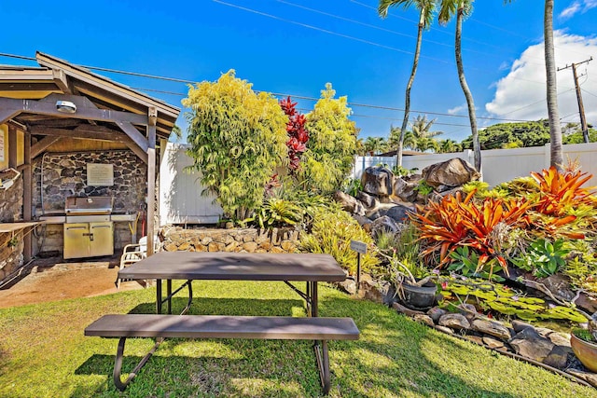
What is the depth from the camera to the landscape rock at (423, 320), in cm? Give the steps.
Edges: (412, 317), (434, 325)
Actual span parallel to the image plane ~ 25.9 cm
Apparent span = sqrt((434 - 412)**2 + (325 - 317)**2) = 23 px
Focal length ~ 270 px
Distance = focal length * actual span / apparent span = 270 * 25.9 / 23 = 304.0 cm
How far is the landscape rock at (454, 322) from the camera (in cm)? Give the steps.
Edges: (438, 321), (470, 323)
Actual span parallel to the image plane ~ 33.0 cm
Apparent span = sqrt((470 - 438)**2 + (323 - 321)**2) = 32 px
Distance = focal length * actual span / apparent span = 270 * 33.0 / 32 = 278.4 cm
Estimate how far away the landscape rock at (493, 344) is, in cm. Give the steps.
Edges: (483, 341), (507, 348)
Actual span parallel to the image plane ~ 23.2 cm
Apparent span = sqrt((507 - 483)**2 + (348 - 341)**2) = 25 px
Distance = focal length * actual span / apparent span = 270 * 23.2 / 25 = 250.6 cm
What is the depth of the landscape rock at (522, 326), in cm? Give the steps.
Edges: (513, 329), (532, 325)
Actual span parallel to the image plane ~ 19.6 cm
Apparent span = sqrt((532 - 513)**2 + (329 - 325)**2) = 19 px
Distance = focal length * actual span / apparent span = 270 * 19.6 / 19 = 278.5 cm
